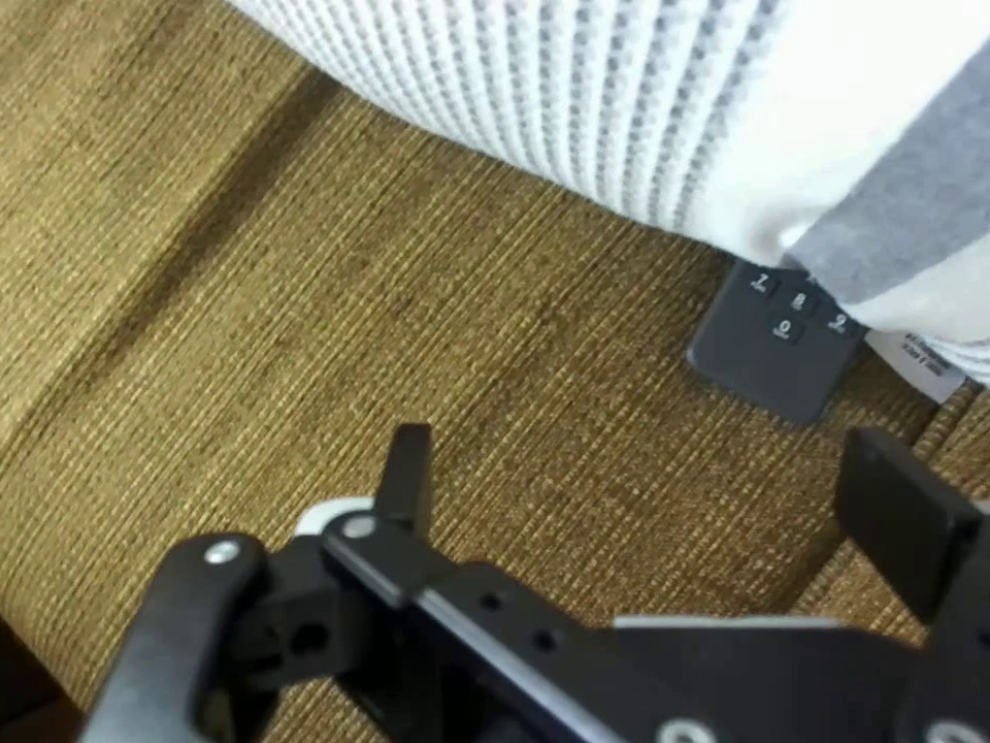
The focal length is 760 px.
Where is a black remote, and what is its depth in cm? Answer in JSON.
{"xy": [768, 355], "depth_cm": 23.3}
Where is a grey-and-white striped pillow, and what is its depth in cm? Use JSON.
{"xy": [908, 196], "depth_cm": 14.6}
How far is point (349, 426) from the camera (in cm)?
26.0
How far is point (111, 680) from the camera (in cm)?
8.4
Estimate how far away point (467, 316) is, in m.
0.257
